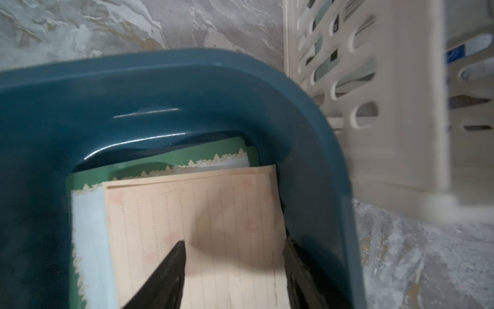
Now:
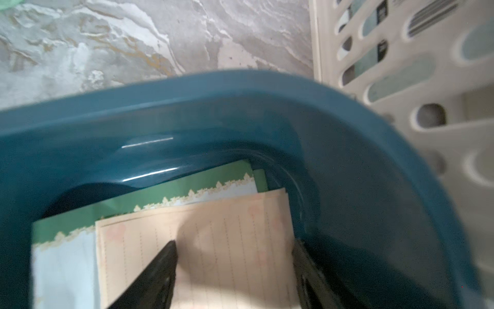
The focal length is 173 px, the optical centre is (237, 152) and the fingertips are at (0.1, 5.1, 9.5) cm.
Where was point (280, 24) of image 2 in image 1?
[258, 18]
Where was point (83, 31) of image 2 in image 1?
[84, 14]
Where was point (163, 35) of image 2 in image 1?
[156, 22]
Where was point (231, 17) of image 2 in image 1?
[216, 9]
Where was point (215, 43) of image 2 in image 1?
[201, 32]
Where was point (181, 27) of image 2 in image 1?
[172, 16]
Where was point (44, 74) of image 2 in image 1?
[48, 51]
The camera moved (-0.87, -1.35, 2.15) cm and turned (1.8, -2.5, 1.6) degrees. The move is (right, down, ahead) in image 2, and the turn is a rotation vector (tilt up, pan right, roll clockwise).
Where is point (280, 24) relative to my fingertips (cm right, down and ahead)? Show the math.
In image 1: (258, 18)
Lens distortion: small
With the camera's turn undone = (258, 18) rotated by (-1.8, 2.5, -1.6) degrees = (262, 25)
Parallax in x = 262 - 280 = -18 px
Pixels from centre = 262 - 237 = 25 px
Depth = (focal length * move right - pixels from centre * move ahead) / parallax = (173 * (-0.87) - 25 * 2.15) / (-18) = (-150.51 - 53.75) / (-18) = -204.26 / (-18) = 11.3 cm
Right of the camera: about 2.9 cm
Down from the camera: about -7.8 cm
From the fingertips = (right, down, depth) - fingertips = (2.9, -7.8, 11.3) - (0.1, 5.1, 9.5) = (2.8, -12.9, 1.8) cm
Between the fingers? no
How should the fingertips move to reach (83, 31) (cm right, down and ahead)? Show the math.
In image 1: (84, 14)
Lens distortion: small
With the camera's turn undone = (84, 14) rotated by (-1.8, 2.5, -1.6) degrees = (97, 31)
Parallax in x = 97 - 83 = 14 px
Pixels from centre = 97 - 237 = -140 px
Depth = (focal length * move right - pixels from centre * move ahead) / parallax = (173 * (-0.87) - (-140) * 2.15) / 14 = (-150.51 - (-301)) / 14 = 150.49 / 14 = 10.7 cm
Right of the camera: about -9.5 cm
Down from the camera: about -7.0 cm
From the fingertips = (right, down, depth) - fingertips = (-9.5, -7.0, 10.7) - (0.1, 5.1, 9.5) = (-9.6, -12.1, 1.2) cm
Between the fingers? no
